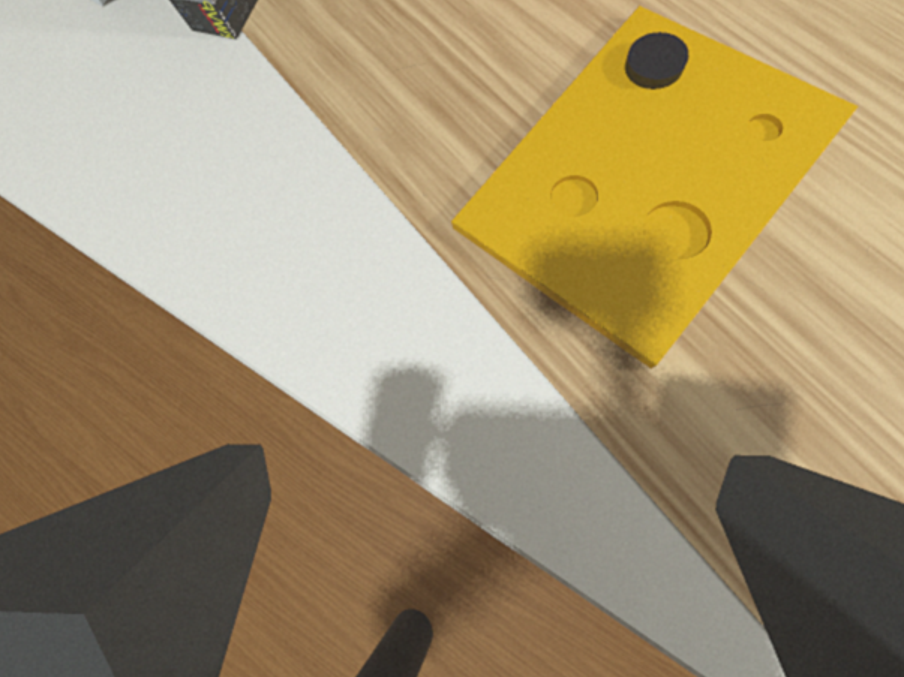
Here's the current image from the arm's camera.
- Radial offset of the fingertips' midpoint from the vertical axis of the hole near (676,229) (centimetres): 12.6
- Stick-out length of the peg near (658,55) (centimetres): 0.7
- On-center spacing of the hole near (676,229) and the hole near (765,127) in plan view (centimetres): 6.3
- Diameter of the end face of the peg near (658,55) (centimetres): 2.7
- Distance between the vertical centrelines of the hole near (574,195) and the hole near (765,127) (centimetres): 8.8
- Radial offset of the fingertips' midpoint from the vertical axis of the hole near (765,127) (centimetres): 18.9
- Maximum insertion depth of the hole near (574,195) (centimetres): 0.4
